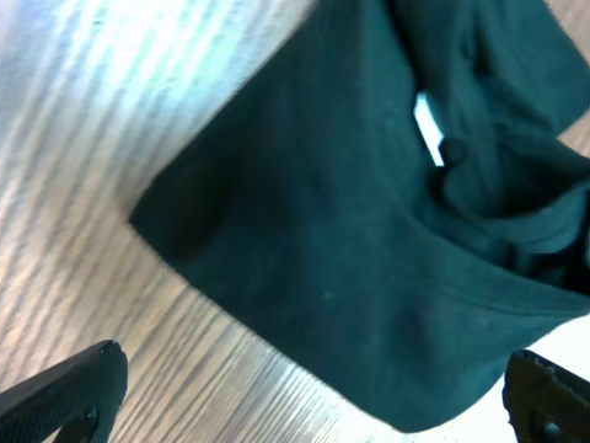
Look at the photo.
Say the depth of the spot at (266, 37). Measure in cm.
18.8cm
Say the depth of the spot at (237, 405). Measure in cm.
23.1cm
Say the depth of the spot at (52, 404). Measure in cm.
7.3cm
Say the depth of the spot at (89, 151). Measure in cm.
18.4cm
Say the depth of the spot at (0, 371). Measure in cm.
19.8cm
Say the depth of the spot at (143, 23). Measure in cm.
17.7cm
